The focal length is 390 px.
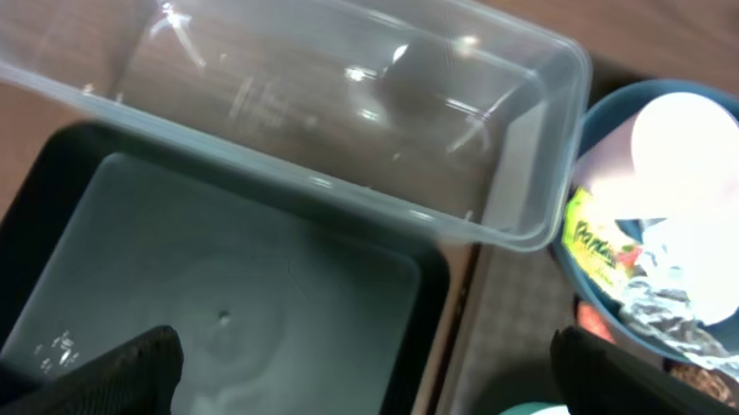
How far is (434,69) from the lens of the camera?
289 millimetres

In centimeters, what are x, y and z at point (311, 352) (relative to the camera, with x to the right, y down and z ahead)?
(-4.0, 10.0, 27.1)

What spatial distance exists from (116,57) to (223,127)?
0.098 metres

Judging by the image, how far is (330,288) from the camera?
280 mm

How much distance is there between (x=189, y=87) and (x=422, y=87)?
0.180 meters

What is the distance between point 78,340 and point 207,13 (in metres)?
0.253

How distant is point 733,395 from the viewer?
296mm

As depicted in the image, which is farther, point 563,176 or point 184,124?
point 184,124

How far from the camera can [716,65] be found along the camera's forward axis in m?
0.358

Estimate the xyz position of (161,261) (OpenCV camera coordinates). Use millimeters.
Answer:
(-144, 38, 271)

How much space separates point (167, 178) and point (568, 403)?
11.01 inches

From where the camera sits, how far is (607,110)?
284 millimetres

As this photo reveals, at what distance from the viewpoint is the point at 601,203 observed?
269 mm

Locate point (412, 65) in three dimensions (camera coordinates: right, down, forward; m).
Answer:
(0.032, -0.106, 0.294)

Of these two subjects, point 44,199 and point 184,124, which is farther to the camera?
point 184,124

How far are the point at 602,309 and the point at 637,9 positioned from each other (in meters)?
0.290

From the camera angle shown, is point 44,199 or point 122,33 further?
point 122,33

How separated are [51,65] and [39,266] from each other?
130mm

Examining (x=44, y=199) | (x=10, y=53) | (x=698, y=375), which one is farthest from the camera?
(x=698, y=375)

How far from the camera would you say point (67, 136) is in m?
0.245

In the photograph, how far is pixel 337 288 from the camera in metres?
0.281

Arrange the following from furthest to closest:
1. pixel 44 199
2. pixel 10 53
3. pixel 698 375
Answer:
pixel 698 375, pixel 44 199, pixel 10 53

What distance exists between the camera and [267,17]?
0.289 meters
